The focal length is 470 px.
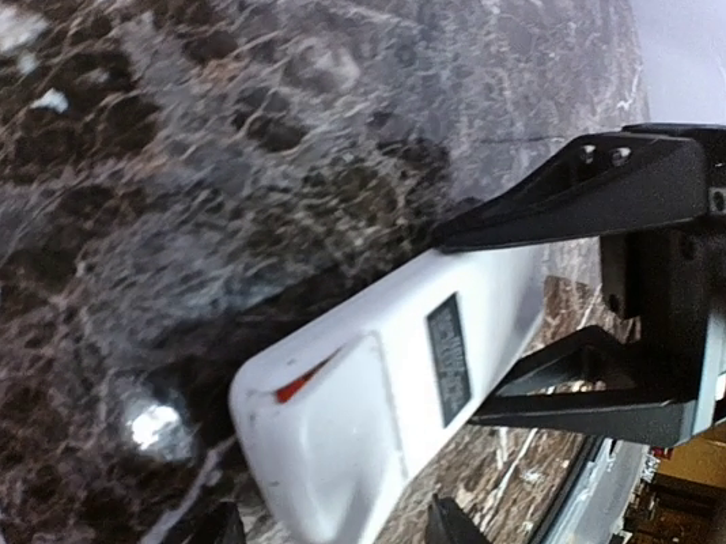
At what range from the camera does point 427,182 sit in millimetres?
142

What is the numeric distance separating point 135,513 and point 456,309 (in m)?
0.095

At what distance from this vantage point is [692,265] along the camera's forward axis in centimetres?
11.8

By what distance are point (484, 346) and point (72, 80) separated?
0.421ft

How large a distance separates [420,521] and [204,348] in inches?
4.78

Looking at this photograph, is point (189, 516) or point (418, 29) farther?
point (418, 29)

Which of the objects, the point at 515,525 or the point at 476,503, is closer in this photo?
the point at 476,503

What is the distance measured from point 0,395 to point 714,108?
689mm

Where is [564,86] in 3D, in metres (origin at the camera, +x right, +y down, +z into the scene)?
(0.115, -0.104, 0.234)

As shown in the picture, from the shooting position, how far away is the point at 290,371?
0.292ft

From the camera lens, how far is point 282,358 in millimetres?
92

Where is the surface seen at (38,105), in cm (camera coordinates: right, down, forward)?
(-5.5, -2.9, 6.2)

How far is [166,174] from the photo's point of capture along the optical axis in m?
0.082

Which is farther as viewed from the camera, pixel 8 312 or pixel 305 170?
pixel 305 170

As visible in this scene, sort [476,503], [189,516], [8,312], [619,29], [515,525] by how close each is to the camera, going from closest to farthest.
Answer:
[8,312] < [189,516] < [476,503] < [515,525] < [619,29]

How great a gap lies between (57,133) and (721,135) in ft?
0.536

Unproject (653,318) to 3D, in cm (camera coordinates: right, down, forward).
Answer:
(10.7, 1.7, 14.9)

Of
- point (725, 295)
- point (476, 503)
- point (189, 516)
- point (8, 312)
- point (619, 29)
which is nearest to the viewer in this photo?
point (8, 312)

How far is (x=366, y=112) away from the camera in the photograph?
120mm

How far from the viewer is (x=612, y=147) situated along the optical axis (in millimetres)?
132

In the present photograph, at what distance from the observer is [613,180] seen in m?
0.109

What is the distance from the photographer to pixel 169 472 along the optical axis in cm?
8.7

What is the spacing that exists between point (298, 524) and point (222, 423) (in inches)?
1.13
